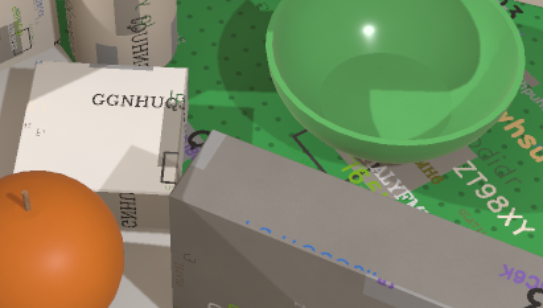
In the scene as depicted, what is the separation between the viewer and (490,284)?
0.46m

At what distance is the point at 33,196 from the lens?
0.50 meters

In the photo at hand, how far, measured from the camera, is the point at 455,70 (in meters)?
0.63

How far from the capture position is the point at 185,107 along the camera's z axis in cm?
59.7
